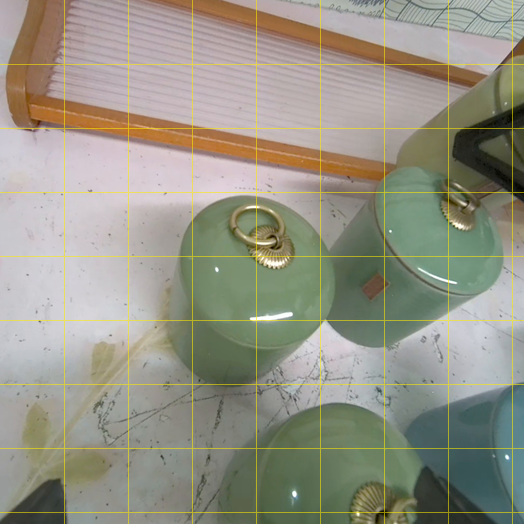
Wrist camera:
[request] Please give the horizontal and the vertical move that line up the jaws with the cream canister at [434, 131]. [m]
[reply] The lateral and vertical move bringing the gripper in line with the cream canister at [434, 131] is 0.138m to the right and 0.068m up.
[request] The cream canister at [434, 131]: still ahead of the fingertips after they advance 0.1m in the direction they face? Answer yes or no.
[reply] yes
